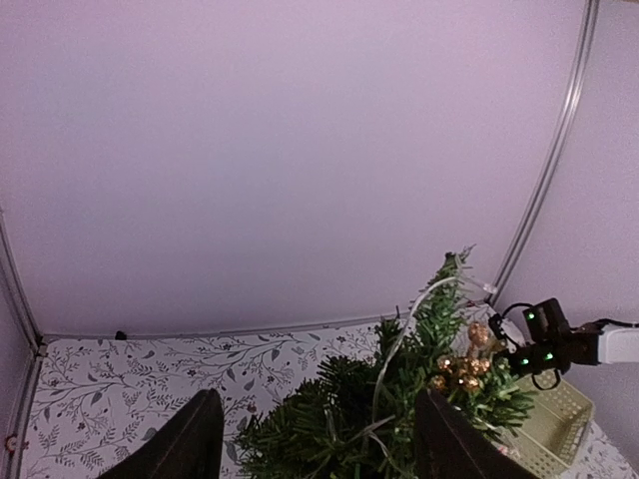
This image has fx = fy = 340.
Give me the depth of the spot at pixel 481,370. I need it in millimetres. About 154 millimeters
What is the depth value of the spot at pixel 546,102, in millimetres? About 652 millimeters
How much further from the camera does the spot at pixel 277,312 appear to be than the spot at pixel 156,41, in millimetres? About 314 millimeters
